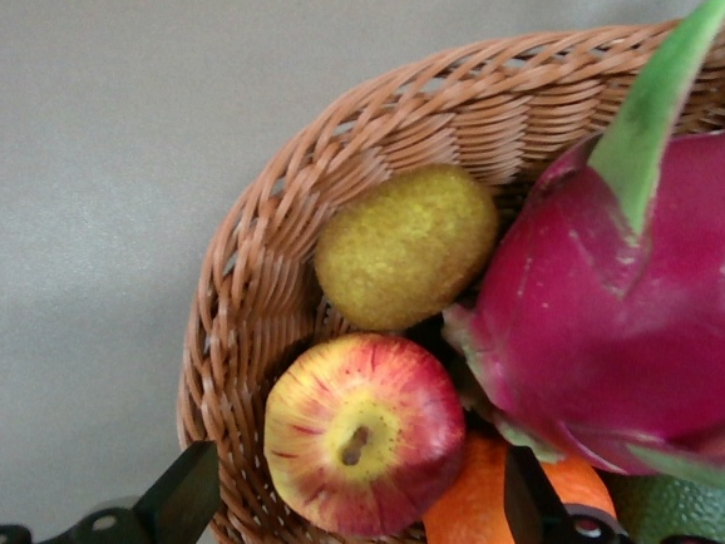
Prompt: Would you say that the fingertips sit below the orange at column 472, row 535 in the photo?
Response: No.

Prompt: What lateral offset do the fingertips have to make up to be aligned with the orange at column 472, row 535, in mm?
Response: For the orange at column 472, row 535: 37 mm right.

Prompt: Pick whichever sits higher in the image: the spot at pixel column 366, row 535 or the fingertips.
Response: The fingertips are higher in the image.

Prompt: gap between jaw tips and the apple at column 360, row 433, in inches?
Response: approx 0.7 in

